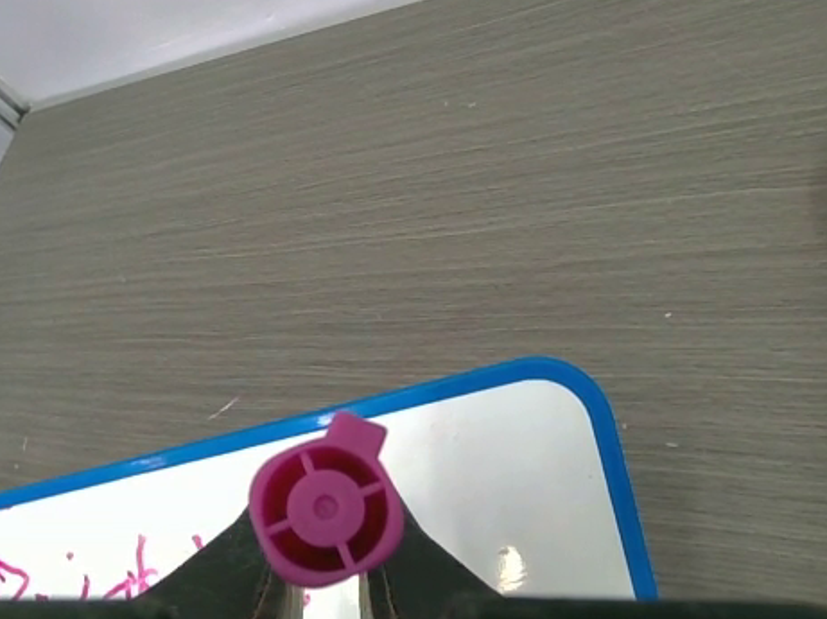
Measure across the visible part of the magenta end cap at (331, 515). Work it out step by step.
True size ~ 1.6 cm
Opposite edges: (307, 444), (352, 572)
Size in the image = sqrt((352 - 307)**2 + (572 - 444)**2) = 136 px
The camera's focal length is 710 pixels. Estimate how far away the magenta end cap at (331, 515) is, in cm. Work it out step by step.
Depth = focal length * true size / size in the image = 710 * 1.6 / 136 = 8.4 cm
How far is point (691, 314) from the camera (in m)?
0.32
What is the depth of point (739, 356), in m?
0.30
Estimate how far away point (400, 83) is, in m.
0.48
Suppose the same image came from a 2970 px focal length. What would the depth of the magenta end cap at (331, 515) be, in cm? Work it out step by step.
Depth = focal length * true size / size in the image = 2970 * 1.6 / 136 = 34.9 cm
